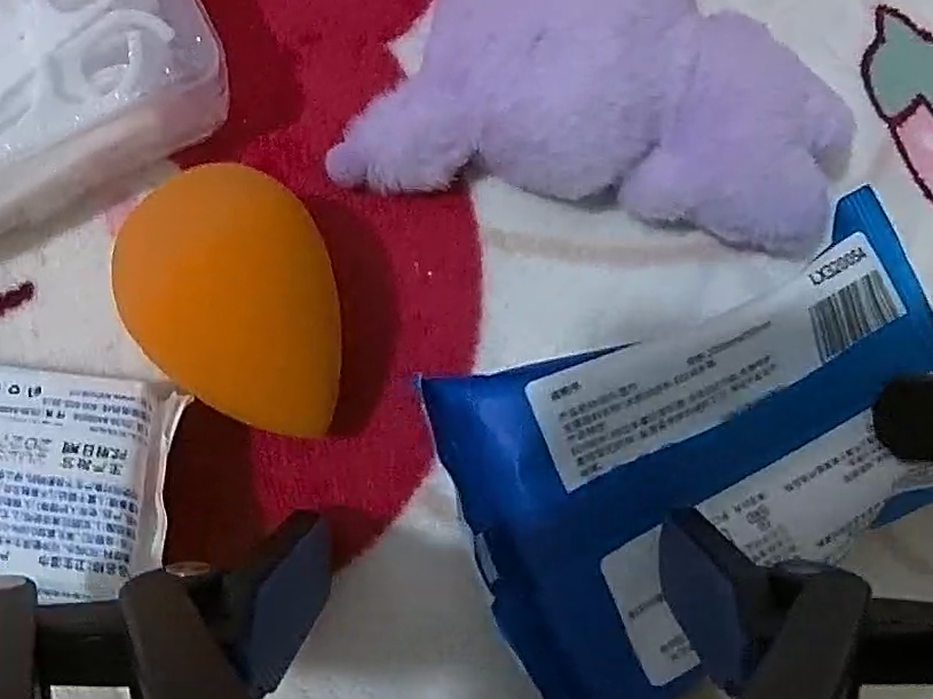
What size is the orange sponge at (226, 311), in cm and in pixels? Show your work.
True size ~ 4.3 cm
Endpoints: (226, 164), (226, 413)
Size in the image = 413 - 164 = 249 px
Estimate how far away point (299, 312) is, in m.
0.143
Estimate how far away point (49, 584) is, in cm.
11.7
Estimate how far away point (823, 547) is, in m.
0.159
